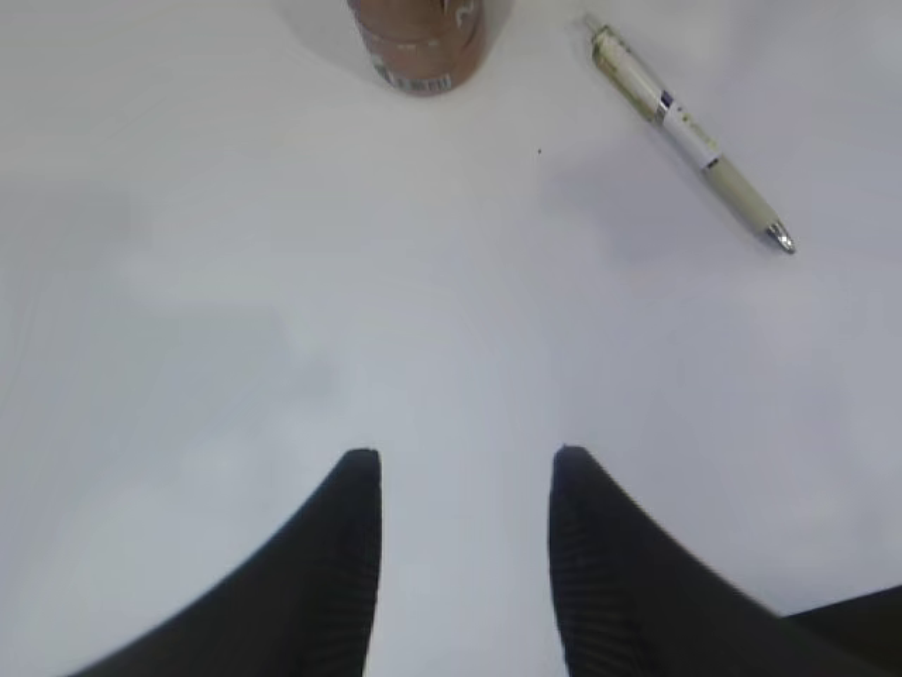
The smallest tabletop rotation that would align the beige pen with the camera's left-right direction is 52 degrees.
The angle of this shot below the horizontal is 83 degrees.
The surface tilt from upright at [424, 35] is 2 degrees.
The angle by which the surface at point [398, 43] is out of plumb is 1 degree.
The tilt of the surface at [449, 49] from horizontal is 89 degrees.
